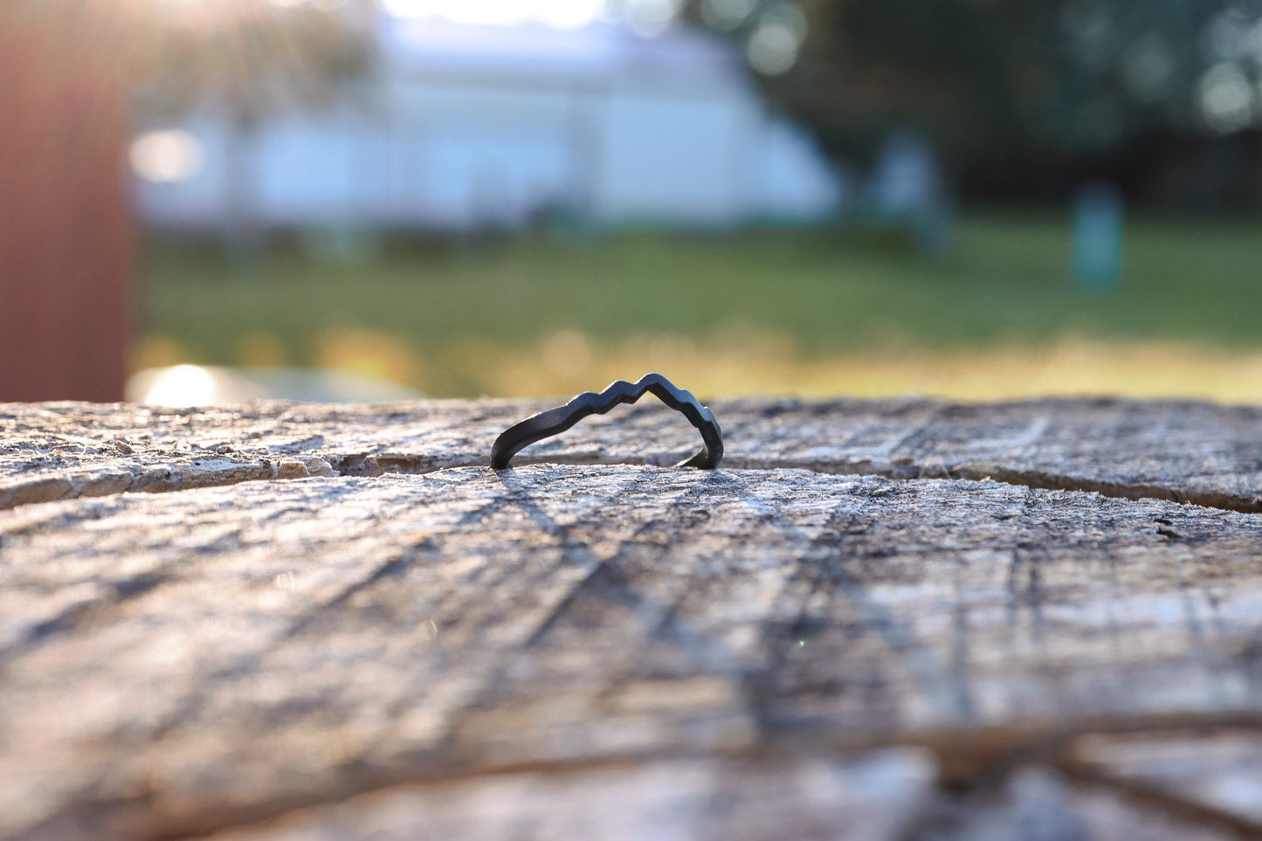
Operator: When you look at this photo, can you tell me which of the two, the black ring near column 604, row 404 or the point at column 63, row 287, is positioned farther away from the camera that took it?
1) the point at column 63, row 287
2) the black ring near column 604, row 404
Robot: 1)
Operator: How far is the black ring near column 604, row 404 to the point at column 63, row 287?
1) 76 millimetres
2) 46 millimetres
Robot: 1)
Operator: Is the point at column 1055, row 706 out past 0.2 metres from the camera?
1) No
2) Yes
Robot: 1)
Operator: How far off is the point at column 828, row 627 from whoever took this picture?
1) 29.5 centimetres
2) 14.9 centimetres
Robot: 2)
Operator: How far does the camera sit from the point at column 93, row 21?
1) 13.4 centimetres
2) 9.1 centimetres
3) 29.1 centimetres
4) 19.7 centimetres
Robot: 4)
